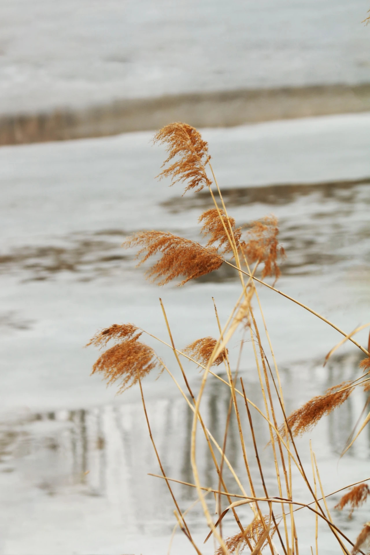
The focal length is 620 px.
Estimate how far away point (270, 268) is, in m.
1.143
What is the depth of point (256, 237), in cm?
116.7
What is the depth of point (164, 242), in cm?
133.5
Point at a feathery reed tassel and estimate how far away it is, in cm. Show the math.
Pixel: (173, 256)
Opposite edges: (123, 243), (218, 267)
Span in pixels = √((218 - 123)² + (267 - 243)²) = 98 px
Actual span ≈ 21.4 cm
Distance = focal length · actual span / span in pixels = 620 · 21.4 / 98 = 135.4 cm
